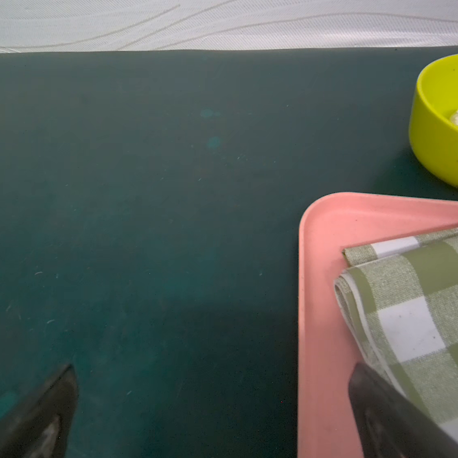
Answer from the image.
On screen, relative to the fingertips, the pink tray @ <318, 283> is higher.
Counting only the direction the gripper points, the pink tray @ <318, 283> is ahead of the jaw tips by 7.0 cm.
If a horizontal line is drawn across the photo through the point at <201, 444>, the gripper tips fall above it.
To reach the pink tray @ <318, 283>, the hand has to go right.
